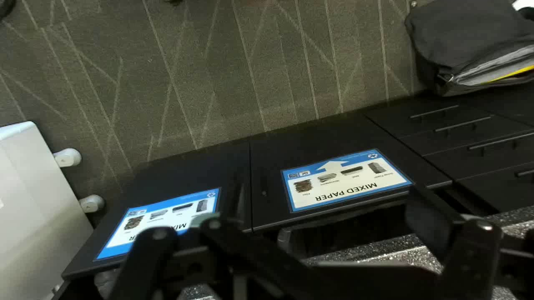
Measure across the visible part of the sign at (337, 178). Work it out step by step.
Physical size ~ 28.0 cm
Endpoints: (286, 191), (393, 166)
Apparent size = sqrt((393 - 286)**2 + (191 - 166)**2) = 110 px
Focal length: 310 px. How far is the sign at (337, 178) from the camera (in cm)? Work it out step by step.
Depth = focal length * physical size / apparent size = 310 * 28.0 / 110 = 78.9 cm
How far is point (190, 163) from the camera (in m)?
1.152
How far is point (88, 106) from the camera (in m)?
1.226
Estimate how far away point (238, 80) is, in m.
1.231
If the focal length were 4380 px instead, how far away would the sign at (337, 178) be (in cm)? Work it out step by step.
Depth = focal length * physical size / apparent size = 4380 * 28.0 / 110 = 1114.9 cm
